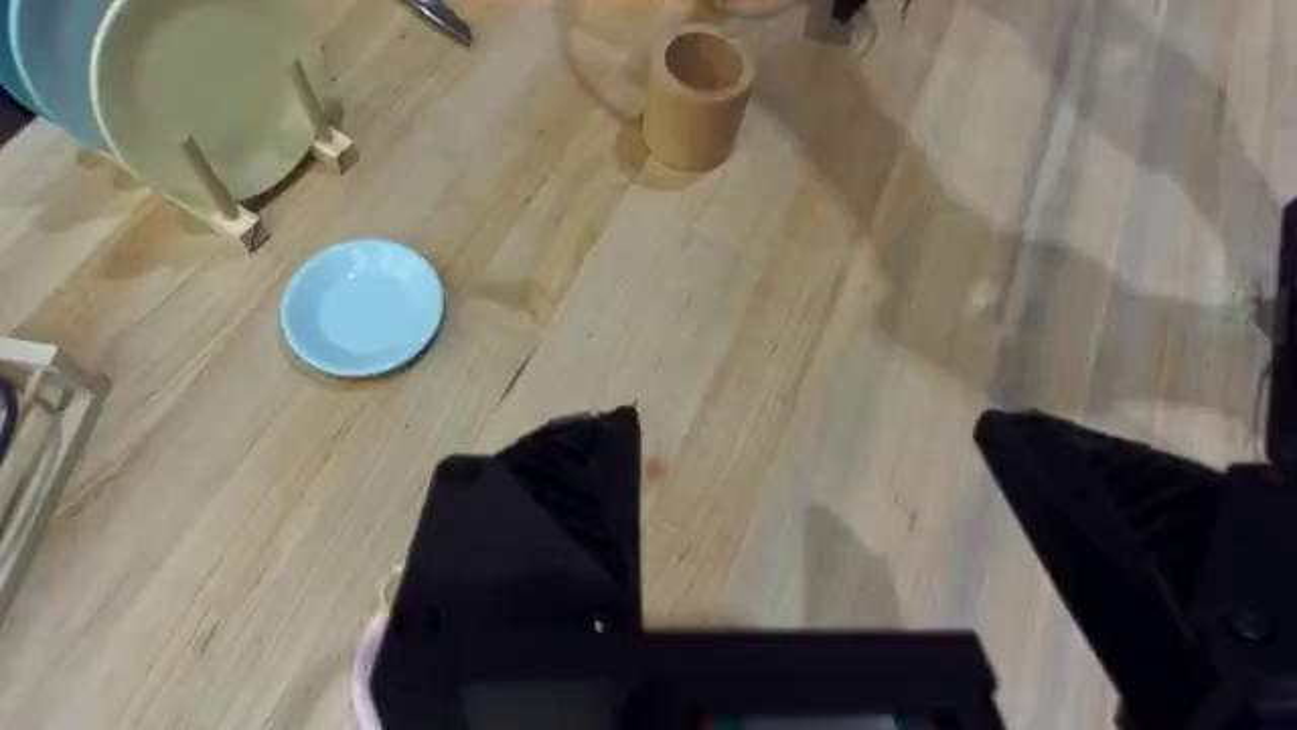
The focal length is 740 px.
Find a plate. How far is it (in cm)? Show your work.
Position in the image: (361, 307)
Edges: (282, 308), (442, 308)
Size in the image = 442 - 282 = 160 px
True size: about 7.7 cm
Depth = focal length * true size / size in the image = 740 * 7.7 / 160 = 35.6 cm
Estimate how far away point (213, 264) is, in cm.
38.2
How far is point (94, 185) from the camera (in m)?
0.394
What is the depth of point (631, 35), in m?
0.485
